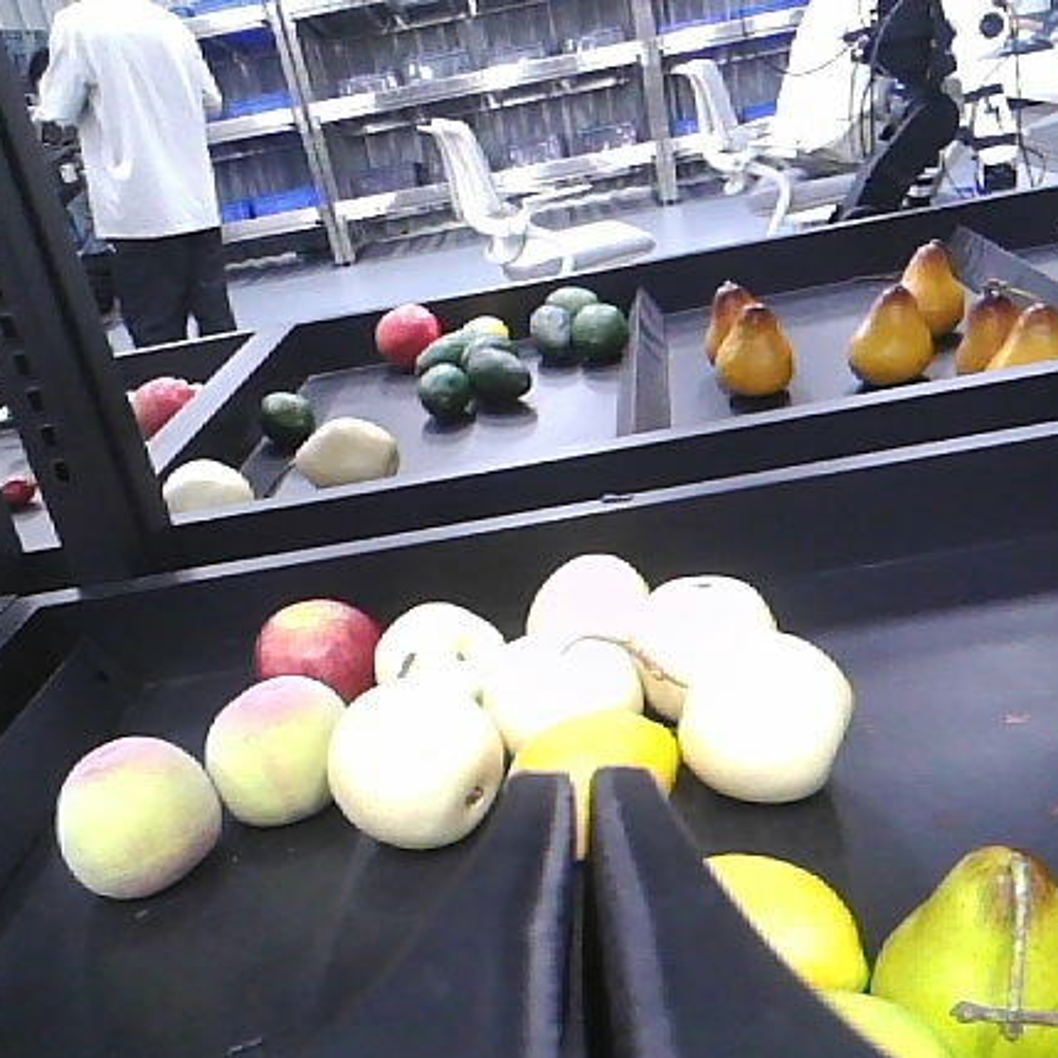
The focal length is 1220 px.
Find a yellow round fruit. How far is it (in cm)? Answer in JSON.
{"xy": [800, 913], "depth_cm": 44.0}
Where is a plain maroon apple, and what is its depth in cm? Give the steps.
Position in the image: (410, 326)
Edge pixels: (383, 357), (425, 308)
Span in the image = sqrt((425 - 383)**2 + (357 - 308)**2) = 65 px
Physical span ~ 8.0 cm
Distance = focal length * physical span / span in the image = 1220 * 8.0 / 65 = 150.2 cm
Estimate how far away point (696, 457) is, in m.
0.896
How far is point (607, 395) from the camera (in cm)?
128.5
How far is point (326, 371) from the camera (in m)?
1.585
